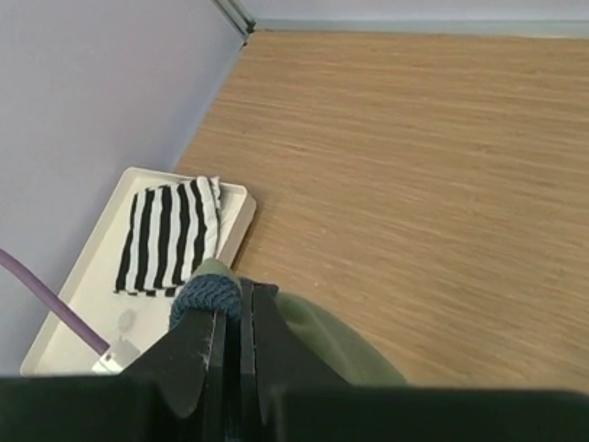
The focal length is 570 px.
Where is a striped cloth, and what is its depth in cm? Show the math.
Location: (172, 236)
Edge pixels: (164, 294), (173, 185)
Apparent span = √((173 − 164)² + (294 − 185)²) = 109 px
Physical span ≈ 16.9 cm
Depth = focal length × physical span / apparent span = 570 × 16.9 / 109 = 88.4 cm
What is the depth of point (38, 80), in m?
0.833
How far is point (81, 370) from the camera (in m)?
0.842
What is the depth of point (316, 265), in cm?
72.1
